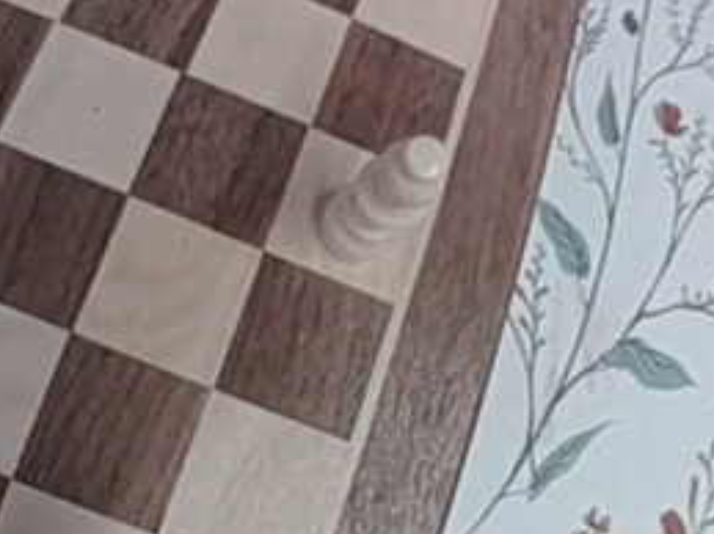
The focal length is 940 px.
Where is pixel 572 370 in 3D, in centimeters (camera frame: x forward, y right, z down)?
(23.5, 5.5, 2.6)

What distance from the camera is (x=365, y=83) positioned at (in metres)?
0.21

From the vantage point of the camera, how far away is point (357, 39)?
8.32 inches

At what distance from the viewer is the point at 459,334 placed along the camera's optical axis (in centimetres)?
20.1

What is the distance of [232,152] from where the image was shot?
19.5 cm

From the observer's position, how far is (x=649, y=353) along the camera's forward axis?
0.799 ft

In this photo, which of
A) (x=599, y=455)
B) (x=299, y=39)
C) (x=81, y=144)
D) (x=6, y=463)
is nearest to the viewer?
(x=6, y=463)

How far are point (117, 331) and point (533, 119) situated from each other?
11.0cm

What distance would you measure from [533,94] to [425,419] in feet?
0.28

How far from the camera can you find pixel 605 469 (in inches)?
9.09

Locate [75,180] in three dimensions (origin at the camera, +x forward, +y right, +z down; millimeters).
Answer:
(182, -56, -18)

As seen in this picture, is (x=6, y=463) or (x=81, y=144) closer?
(x=6, y=463)

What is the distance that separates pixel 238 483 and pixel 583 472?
9.5 centimetres

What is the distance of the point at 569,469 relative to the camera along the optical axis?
8.96 inches

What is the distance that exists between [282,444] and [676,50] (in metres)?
0.18

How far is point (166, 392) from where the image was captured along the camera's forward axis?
178 millimetres

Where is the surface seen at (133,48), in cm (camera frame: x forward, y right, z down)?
(19.4, -4.7, -4.7)

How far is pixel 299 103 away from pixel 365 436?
0.07 meters

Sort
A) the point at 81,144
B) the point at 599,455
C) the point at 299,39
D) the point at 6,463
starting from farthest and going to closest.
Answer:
the point at 599,455, the point at 299,39, the point at 81,144, the point at 6,463

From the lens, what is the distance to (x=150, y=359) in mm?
178

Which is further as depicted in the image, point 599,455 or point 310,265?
point 599,455

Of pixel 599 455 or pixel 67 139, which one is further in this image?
pixel 599 455

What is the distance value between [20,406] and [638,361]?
157 millimetres
